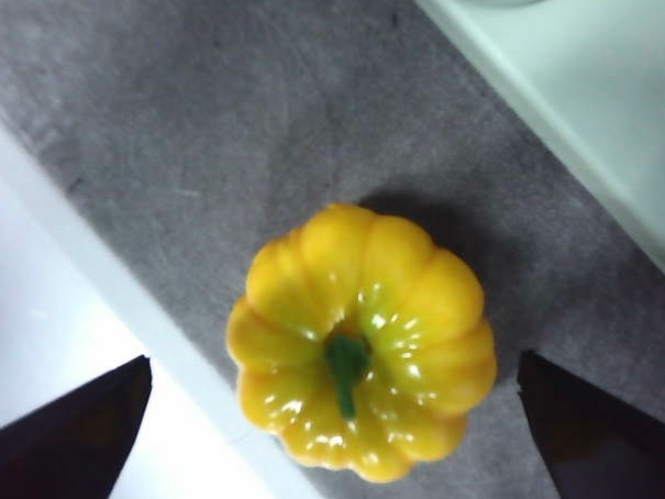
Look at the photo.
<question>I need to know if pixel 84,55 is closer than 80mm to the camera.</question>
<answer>No</answer>
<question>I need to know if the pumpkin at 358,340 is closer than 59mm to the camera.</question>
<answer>No</answer>
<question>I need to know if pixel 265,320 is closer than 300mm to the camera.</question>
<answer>Yes</answer>
